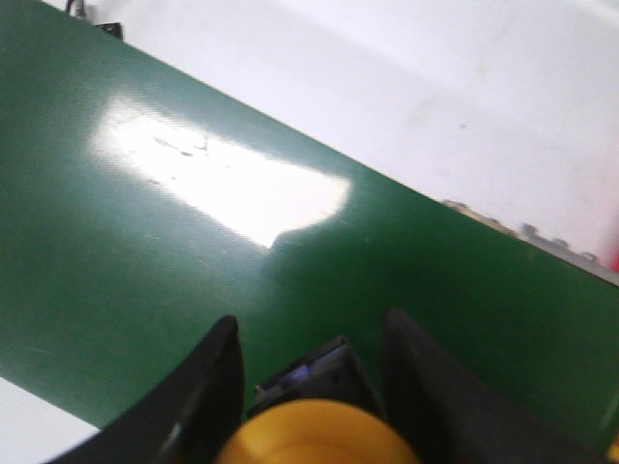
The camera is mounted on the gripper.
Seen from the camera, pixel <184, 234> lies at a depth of 0.201 m.
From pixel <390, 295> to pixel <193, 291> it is 0.082 m.
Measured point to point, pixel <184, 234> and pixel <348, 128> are 0.122 m apart.
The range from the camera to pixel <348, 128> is 0.276 m.
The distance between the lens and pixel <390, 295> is 0.198 m.
